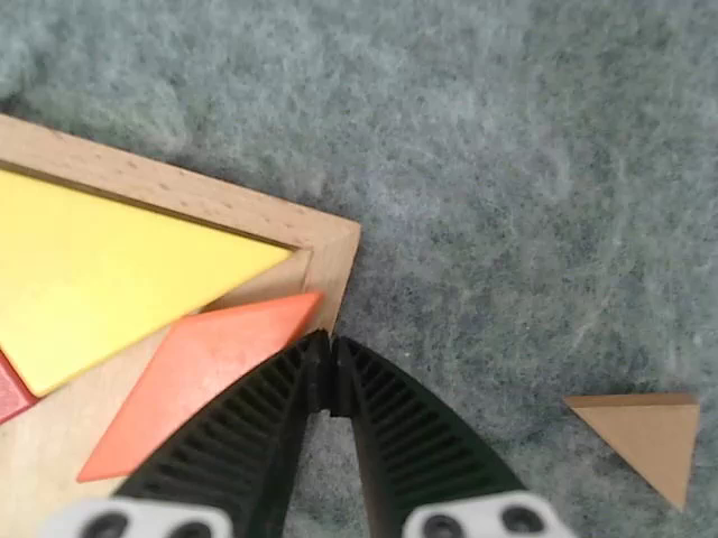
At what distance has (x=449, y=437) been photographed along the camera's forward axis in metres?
0.094

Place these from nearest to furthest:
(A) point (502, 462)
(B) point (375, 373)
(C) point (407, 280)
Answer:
1. (A) point (502, 462)
2. (B) point (375, 373)
3. (C) point (407, 280)

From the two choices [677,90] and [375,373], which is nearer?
[375,373]

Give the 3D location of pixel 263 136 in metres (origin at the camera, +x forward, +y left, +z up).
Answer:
(0.132, 0.028, 0.035)

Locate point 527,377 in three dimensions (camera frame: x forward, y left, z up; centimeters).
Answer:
(14.4, -4.5, -3.1)

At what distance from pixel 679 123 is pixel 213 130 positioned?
12.7 cm

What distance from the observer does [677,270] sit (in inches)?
5.70

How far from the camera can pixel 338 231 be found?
0.418 feet

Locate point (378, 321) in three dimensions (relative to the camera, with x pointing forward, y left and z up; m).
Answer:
(0.139, -0.003, -0.014)

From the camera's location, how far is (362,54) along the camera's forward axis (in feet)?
0.434

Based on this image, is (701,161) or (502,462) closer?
(502,462)

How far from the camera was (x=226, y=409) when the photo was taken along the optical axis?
0.099 metres

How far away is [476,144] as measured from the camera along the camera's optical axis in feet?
0.449

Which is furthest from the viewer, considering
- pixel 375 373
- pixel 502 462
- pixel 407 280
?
pixel 407 280

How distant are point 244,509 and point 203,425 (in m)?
0.022

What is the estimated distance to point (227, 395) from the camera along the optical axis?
10.2 cm

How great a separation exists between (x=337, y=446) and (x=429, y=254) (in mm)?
59

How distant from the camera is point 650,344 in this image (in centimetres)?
14.6

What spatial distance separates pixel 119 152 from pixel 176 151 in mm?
14

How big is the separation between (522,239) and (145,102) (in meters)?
0.105

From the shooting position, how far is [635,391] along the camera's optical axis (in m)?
0.147

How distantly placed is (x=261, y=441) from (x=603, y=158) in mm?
115

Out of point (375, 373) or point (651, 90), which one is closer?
point (375, 373)
